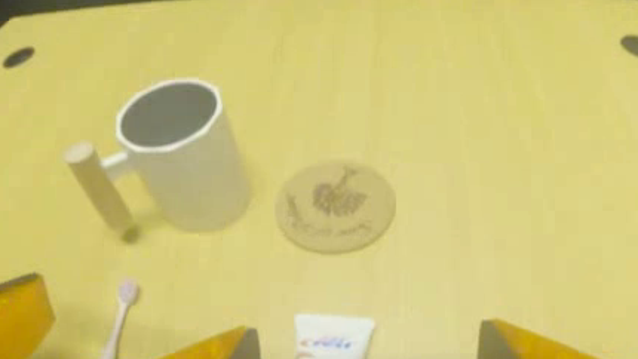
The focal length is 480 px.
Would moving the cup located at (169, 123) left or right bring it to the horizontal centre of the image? right
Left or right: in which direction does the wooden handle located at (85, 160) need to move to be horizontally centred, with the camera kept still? right
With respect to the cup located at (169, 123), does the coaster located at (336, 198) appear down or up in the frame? down
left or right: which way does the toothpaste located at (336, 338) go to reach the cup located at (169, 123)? left
